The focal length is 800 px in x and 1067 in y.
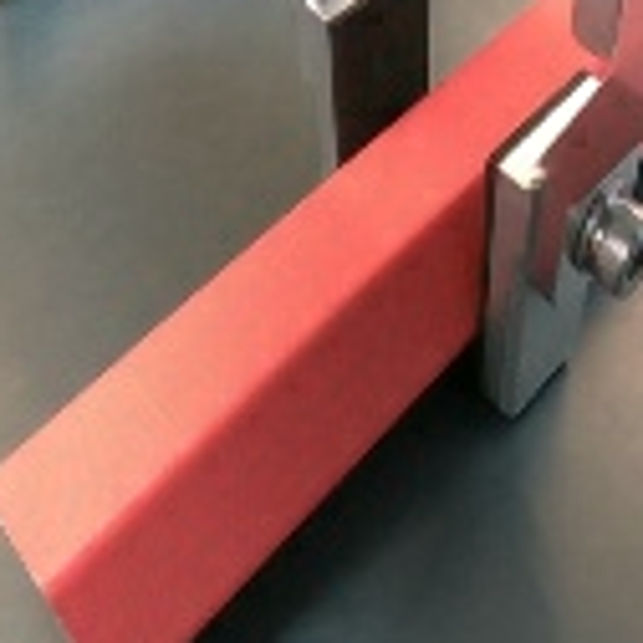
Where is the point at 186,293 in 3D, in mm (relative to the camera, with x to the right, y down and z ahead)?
(-26, -4, 163)

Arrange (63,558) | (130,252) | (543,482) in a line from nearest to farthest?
(63,558) < (543,482) < (130,252)

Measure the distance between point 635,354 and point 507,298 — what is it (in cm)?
2.9

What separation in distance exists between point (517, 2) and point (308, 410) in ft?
0.381

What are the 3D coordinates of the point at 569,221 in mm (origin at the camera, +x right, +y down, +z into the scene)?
(40, -12, 126)

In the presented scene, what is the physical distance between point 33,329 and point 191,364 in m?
0.052

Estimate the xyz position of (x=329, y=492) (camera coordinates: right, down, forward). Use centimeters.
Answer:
(0.1, 2.2, 13.4)

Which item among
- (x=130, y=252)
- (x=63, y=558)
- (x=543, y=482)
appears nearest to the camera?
(x=63, y=558)

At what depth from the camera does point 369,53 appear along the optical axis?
163 millimetres

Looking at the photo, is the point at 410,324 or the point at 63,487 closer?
the point at 63,487

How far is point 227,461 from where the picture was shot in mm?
122

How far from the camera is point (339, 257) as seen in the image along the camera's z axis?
0.431 ft

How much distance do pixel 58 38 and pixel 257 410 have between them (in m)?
0.124

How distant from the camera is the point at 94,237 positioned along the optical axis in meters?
0.174

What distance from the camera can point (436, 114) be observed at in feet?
0.482

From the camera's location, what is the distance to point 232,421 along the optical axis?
4.77 inches

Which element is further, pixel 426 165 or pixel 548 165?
pixel 426 165

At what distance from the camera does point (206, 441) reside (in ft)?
0.392

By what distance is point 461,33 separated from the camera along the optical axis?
7.83 inches

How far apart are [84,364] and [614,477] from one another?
0.099 meters

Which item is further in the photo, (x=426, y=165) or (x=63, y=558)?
(x=426, y=165)

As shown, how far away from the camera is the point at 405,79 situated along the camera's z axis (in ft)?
0.570

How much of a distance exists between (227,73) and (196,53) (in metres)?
0.011
